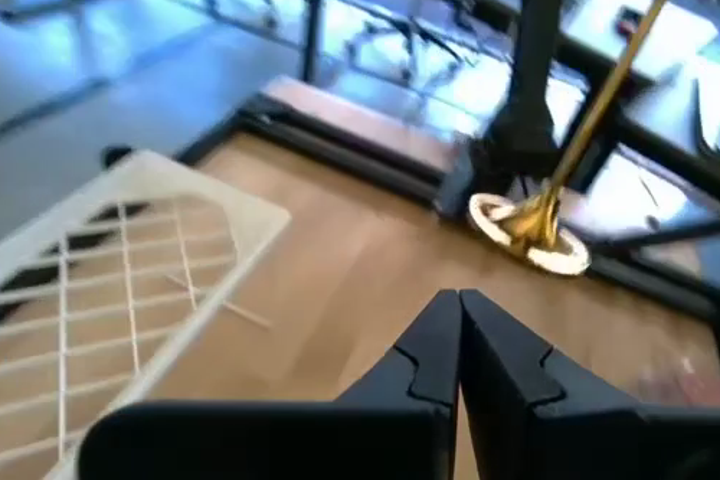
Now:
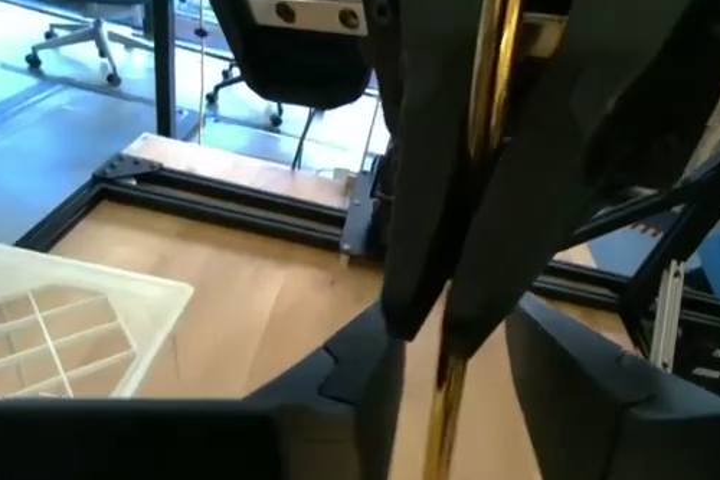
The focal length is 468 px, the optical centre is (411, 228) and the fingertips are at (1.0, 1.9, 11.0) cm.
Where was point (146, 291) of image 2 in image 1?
[254, 211]
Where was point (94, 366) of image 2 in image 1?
[207, 262]
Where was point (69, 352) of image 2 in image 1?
[192, 247]
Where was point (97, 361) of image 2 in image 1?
[209, 257]
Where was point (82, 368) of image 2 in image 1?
[199, 261]
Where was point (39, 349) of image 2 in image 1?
[173, 240]
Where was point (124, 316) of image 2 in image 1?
[234, 227]
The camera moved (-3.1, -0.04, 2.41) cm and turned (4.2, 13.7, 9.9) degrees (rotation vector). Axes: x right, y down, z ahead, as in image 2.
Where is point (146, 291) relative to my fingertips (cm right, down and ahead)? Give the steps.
In image 1: (254, 211)
Lens distortion: small, but there's too little parallax to triangulate reliably
Depth ≈ 30.0 cm
Right of the camera ≈ -17.2 cm
Down from the camera ≈ 4.1 cm
From the fingertips = (right, down, depth) - fingertips = (-17.2, 4.1, 30.0) - (1.0, 1.9, 11.0) = (-18.2, 2.2, 19.0) cm
Is that point where the fingertips would close? no
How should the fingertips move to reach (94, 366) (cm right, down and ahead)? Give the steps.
In image 1: (207, 262)
Lens distortion: small, but there's too little parallax to triangulate reliably
Depth ≈ 25.9 cm
Right of the camera ≈ -17.8 cm
Down from the camera ≈ 7.8 cm
From the fingertips = (right, down, depth) - fingertips = (-17.8, 7.8, 25.9) - (1.0, 1.9, 11.0) = (-18.8, 5.9, 14.9) cm
Is that point where the fingertips would close? no
